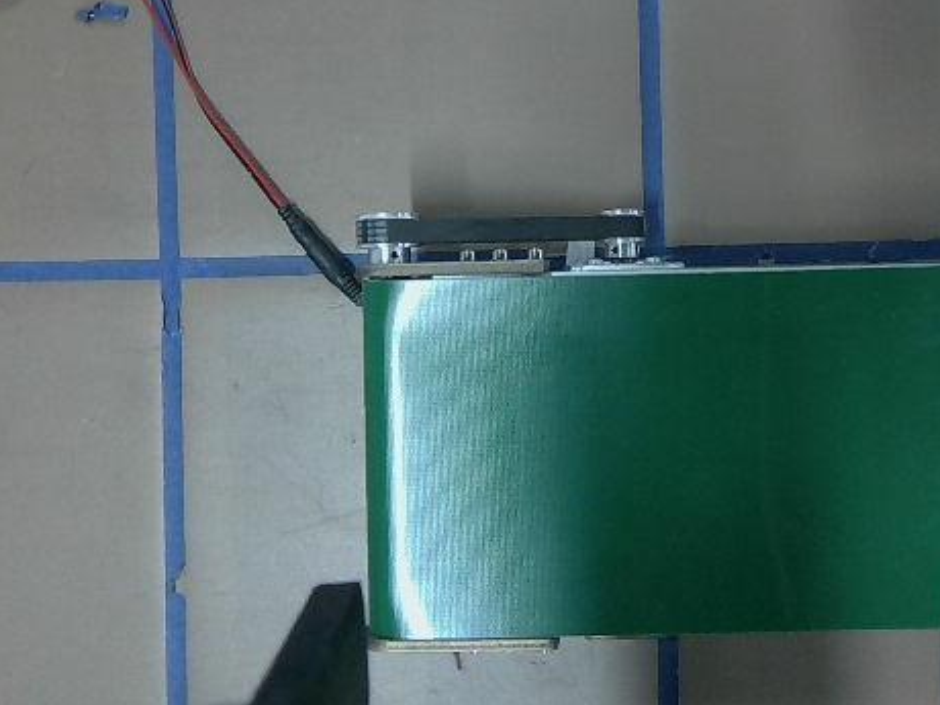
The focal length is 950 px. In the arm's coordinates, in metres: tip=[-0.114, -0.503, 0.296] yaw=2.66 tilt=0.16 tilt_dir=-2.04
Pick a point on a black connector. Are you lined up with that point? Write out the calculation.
Black connector: pixel (338, 270)
Spot straight below the gripper: (611, 426)
Error right in the image ≈ -0.129 m
Error up in the image ≈ 0.069 m
Image right, in the arm's axes = (cos(yaw), sin(yaw)) = (cos(2.66), sin(2.66)) = (-0.886, 0.463)
Image up, in the arm's axes = (-sin(yaw), cos(yaw)) = (-0.463, -0.886)
Move = error right · image right + error up · image up = -0.129 · (-0.886, 0.463) + 0.069 · (-0.463, -0.886) = (0.082, -0.121) m
New position = tip + move = (-0.114, -0.503) + (0.082, -0.121) = (-0.032, -0.624) m
Distance to move = √(0.082² + (-0.121)²) = 0.146 m
Lined up (within 0.02 m)? 0.146 ≥ 0.02, so no
